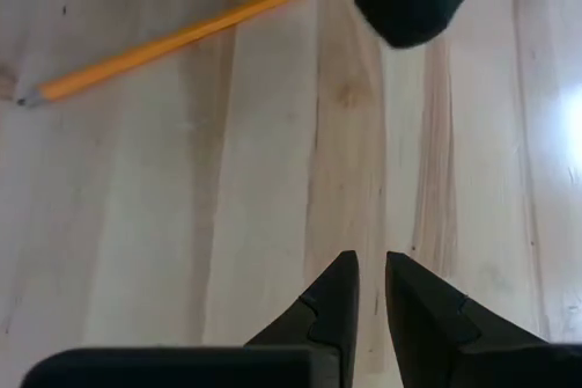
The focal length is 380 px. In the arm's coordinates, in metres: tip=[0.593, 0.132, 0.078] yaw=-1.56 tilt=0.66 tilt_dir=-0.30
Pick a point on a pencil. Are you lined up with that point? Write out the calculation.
Pencil: pixel (148, 46)
Going straight down, the gripper lands at: (326, 288)
Gap right in the picture ~ -0.094 m
Gap up in the picture ~ 0.115 m
Picture right, in the arm's axes = (cos(yaw), sin(yaw)) = (cos(-1.56), sin(-1.56)) = (0.011, -1.000)
Picture up, in the arm's axes = (-sin(yaw), cos(yaw)) = (1.000, 0.011)
Move = gap right * picture right + gap up * picture up = -0.094 * (0.011, -1.000) + 0.115 * (1.000, 0.011) = (0.114, 0.095) m
New position = tip + move = (0.593, 0.132) + (0.114, 0.095) = (0.707, 0.227) m
Length of the move = sqrt(0.114**2 + 0.095**2) = 0.148 m
Lined up (within 0.02 m)? 0.148 >= 0.02, so no
